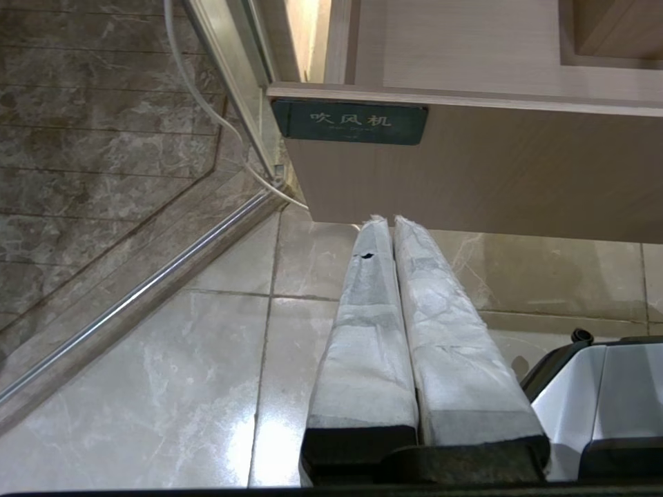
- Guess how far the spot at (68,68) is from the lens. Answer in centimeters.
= 81.0
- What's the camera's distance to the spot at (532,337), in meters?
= 0.659
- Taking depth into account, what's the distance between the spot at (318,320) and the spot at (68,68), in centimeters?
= 62.3
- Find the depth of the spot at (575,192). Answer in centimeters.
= 37.1
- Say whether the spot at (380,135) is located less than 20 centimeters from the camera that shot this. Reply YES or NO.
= NO
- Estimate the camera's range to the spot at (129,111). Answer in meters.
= 0.778
